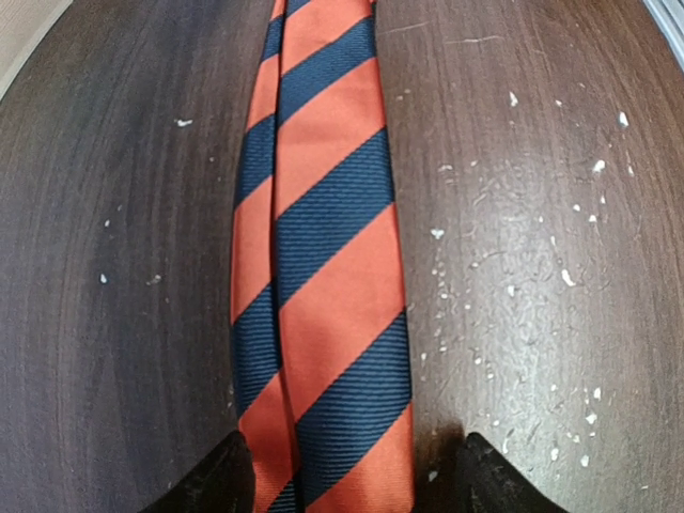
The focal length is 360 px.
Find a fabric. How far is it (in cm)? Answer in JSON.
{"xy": [358, 486], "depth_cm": 8.3}
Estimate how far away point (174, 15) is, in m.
0.139
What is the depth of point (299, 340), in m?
0.092
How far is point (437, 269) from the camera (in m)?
0.106
